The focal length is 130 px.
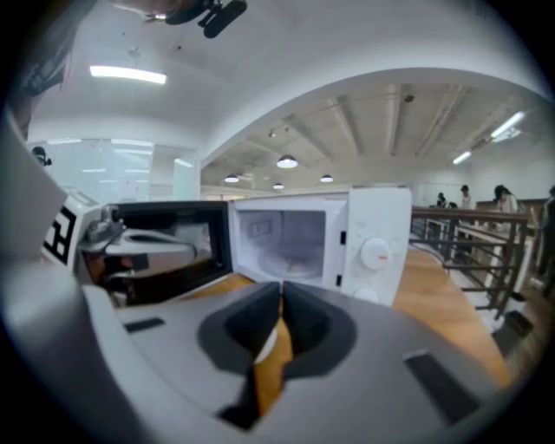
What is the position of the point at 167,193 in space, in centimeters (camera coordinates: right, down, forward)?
(-291.0, -65.7, 272.9)

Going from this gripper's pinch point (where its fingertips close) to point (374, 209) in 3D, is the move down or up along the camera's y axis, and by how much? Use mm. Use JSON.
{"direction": "up", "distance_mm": 65}

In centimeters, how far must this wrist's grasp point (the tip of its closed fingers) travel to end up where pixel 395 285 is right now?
16.4

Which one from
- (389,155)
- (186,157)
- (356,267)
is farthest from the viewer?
(389,155)

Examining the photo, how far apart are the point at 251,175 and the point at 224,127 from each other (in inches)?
133.71

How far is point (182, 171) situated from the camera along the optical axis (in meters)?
2.637

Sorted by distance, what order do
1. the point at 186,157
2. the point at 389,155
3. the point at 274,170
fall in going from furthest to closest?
the point at 274,170
the point at 389,155
the point at 186,157

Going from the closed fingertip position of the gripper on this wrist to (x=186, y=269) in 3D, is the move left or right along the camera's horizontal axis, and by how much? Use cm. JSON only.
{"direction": "left", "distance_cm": 24.6}

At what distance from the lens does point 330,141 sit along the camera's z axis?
3778 millimetres

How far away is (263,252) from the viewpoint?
0.482 m

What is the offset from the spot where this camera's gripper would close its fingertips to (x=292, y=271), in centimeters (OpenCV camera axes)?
(4.0, 9.2, 23.9)

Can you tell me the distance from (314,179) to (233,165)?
3400 millimetres

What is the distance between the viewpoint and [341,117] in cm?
261.4

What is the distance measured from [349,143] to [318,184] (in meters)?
1.944

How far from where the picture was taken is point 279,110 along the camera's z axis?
1.234 meters

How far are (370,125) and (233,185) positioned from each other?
5323mm

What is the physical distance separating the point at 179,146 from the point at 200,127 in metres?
0.720

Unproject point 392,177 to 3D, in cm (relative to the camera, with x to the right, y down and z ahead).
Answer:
(389.8, -146.6, 363.8)

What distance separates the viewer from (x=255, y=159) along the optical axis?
481.0 centimetres

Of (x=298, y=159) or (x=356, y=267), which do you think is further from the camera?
(x=298, y=159)

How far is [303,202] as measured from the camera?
9.47 inches

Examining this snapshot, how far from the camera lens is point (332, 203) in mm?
207

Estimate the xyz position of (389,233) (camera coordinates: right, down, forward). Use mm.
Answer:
(134, 18, 133)

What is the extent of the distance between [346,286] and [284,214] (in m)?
0.433

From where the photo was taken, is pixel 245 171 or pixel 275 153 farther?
pixel 245 171

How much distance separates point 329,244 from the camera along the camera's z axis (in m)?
0.218

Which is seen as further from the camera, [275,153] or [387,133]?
[275,153]
